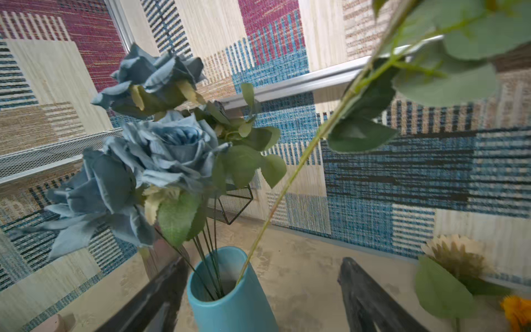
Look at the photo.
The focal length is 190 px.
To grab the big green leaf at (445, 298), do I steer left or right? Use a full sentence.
Aligning the TCP with the big green leaf at (445, 298) requires a shift to the right.
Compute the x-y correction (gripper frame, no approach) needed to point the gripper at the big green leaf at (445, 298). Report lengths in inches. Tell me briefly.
Move 12.2 in right and 9.5 in down.
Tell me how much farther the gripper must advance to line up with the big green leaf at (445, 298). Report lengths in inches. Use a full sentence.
The remaining forward travel before the fingers are even with the big green leaf at (445, 298) is 4.8 in.
